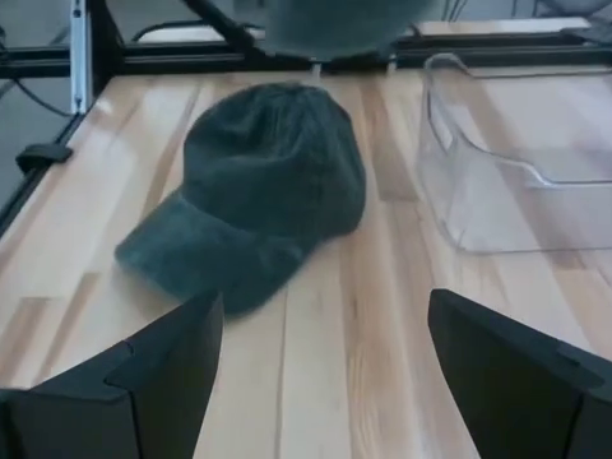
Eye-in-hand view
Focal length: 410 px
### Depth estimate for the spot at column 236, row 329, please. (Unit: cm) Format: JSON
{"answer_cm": 31}

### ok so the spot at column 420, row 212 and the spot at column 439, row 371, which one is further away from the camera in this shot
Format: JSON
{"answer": "spot at column 420, row 212"}

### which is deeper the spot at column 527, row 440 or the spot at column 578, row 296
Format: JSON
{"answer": "spot at column 578, row 296"}

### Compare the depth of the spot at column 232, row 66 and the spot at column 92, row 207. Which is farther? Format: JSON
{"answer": "spot at column 232, row 66"}

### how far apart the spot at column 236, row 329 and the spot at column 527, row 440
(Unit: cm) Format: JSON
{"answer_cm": 26}

